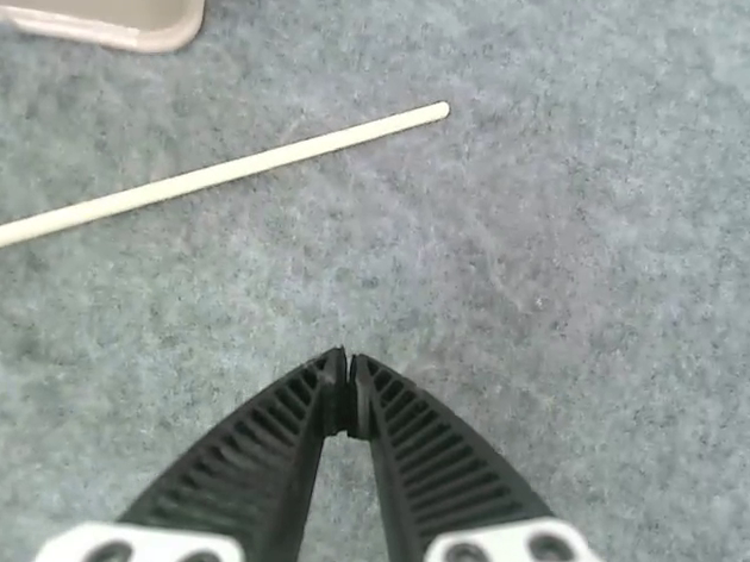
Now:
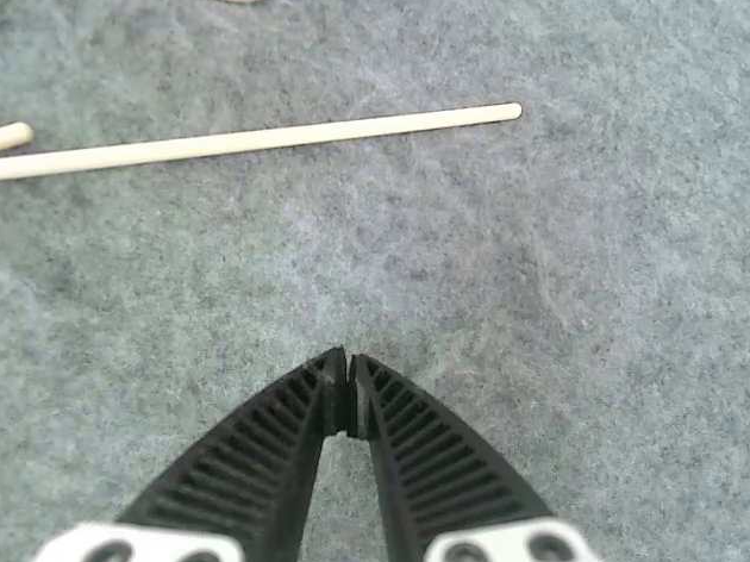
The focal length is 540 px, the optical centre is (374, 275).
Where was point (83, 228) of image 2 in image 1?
[42, 290]
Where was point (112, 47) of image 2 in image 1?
[47, 116]
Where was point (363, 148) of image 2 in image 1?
[300, 170]
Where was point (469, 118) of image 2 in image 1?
[400, 124]
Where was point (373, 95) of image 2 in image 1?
[302, 119]
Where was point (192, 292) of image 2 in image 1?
[153, 334]
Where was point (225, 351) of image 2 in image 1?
[192, 385]
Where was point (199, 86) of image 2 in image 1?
[134, 138]
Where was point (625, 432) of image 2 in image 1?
[595, 402]
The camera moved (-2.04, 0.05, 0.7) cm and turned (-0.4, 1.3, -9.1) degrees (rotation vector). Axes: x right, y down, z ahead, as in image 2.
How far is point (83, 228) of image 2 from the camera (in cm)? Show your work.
Match in image 1: (42, 290)
Lens distortion: small
With the camera's turn undone = (42, 290) rotated by (0.4, -1.3, 9.1) degrees = (27, 232)
Shift in x = 27 - 83 = -56 px
Pixels from centre = 27 - 374 = -347 px
Depth = (focal length · move right - pixels from centre · move ahead) / shift = (540 · (-2.04) - (-347) · 0.7) / (-56) = (-1101.6 - (-242.9)) / (-56) = -858.7 / (-56) = 15.3 cm
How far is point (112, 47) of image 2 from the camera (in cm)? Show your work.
Match in image 1: (47, 116)
Lens distortion: small
With the camera's turn undone = (47, 116) rotated by (0.4, -1.3, 9.1) degrees = (59, 58)
Shift in x = 59 - 112 = -53 px
Pixels from centre = 59 - 374 = -315 px
Depth = (focal length · move right - pixels from centre · move ahead) / shift = (540 · (-2.04) - (-315) · 0.7) / (-53) = (-1101.6 - (-220.5)) / (-53) = -881.1 / (-53) = 16.6 cm
